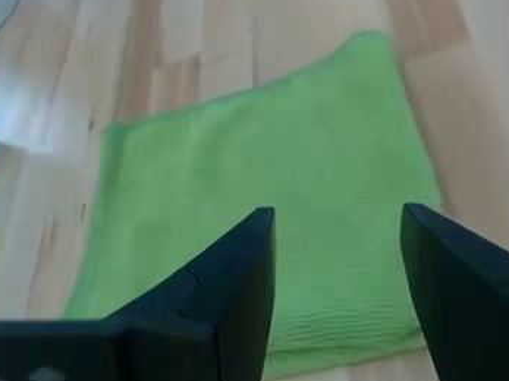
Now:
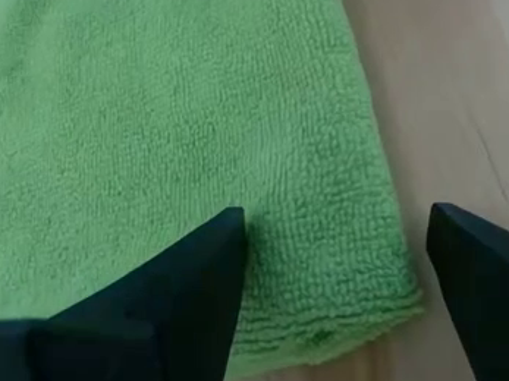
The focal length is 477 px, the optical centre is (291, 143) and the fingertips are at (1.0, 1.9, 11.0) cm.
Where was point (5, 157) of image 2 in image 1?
[203, 227]
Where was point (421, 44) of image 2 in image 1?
[469, 172]
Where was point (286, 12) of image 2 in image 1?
[391, 152]
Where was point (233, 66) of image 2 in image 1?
[358, 182]
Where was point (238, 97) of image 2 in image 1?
[361, 201]
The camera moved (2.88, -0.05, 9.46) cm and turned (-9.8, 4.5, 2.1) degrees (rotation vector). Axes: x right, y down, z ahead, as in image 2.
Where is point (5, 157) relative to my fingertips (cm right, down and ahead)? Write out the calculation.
In image 1: (203, 227)
Lens distortion: small
With the camera's turn undone = (203, 227) rotated by (9.8, -4.5, -2.1) degrees = (167, 149)
Parallax in x = 167 - 5 = 162 px
Pixels from centre = 167 - 291 = -124 px
Depth = (focal length * move right - pixels from centre * move ahead) / parallax = (477 * 2.88 - (-124) * 9.46) / 162 = (1373.76 - (-1173.04)) / 162 = 2546.8 / 162 = 15.7 cm
Right of the camera = (x - centre x) * depth / focal length = (5 - 291) * 15.7 / 477 = -9.4 cm
Down from the camera = (y - centre y) * depth / focal length = (157 - 143) * 15.7 / 477 = 0.5 cm
Offset = (right, down, depth) - fingertips = (-9.4, 0.5, 15.7) - (1.0, 1.9, 11.0) = (-10.4, -1.4, 4.7) cm
Is that point where the fingertips would close? no
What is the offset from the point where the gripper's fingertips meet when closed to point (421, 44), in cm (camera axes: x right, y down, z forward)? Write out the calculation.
In image 1: (469, 172)
Lens distortion: small
With the camera's turn undone = (469, 172) rotated by (9.8, -4.5, -2.1) degrees = (428, 85)
Parallax in y = 85 - 44 = 41 px
Pixels from centre = 85 - 143 = -58 px
Depth = (focal length * move down - pixels from centre * move ahead) / parallax = (477 * (-0.05) - (-58) * 9.46) / 41 = (-23.85 - (-548.68)) / 41 = 524.83 / 41 = 12.8 cm
Right of the camera = (x - centre x) * depth / focal length = (421 - 291) * 12.8 / 477 = 3.5 cm
Down from the camera = (y - centre y) * depth / focal length = (44 - 143) * 12.8 / 477 = -2.7 cm
Offset = (right, down, depth) - fingertips = (3.5, -2.7, 12.8) - (1.0, 1.9, 11.0) = (2.5, -4.6, 1.8) cm
Is that point where the fingertips would close? no
